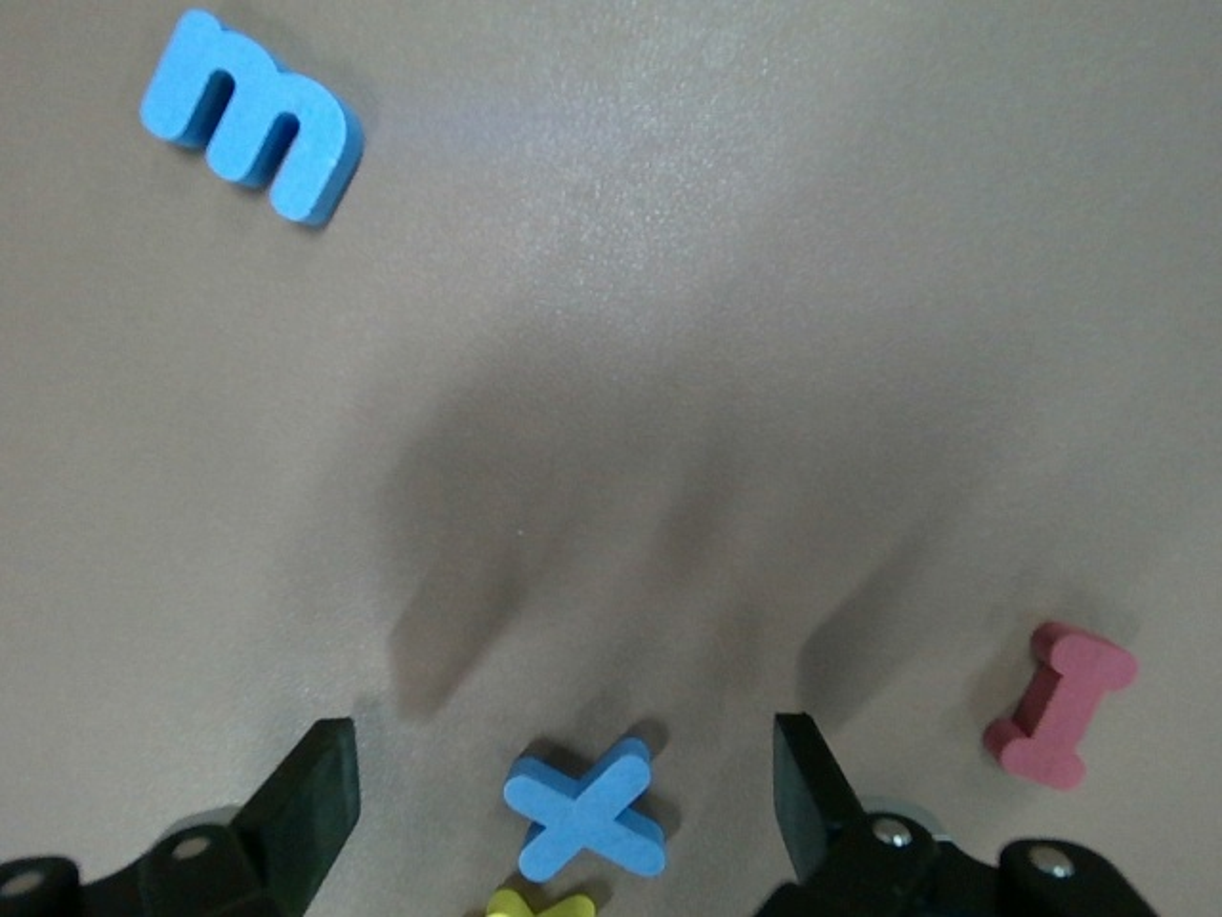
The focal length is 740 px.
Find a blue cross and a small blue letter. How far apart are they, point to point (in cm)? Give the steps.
Blue cross: at (583, 812), depth ≈ 15.4 cm
Small blue letter: at (222, 96), depth ≈ 13.8 cm
Difference in the image plane ≈ 15.7 cm
Depth difference = 15.4 - 13.8 = 1.6 cm
Straight-line distance = sqrt(difference in the image plane^2 + depth difference^2) = sqrt(15.7^2 + 1.6^2) = 15.8 cm
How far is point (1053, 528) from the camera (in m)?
0.146
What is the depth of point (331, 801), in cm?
13.7
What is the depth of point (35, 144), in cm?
14.3
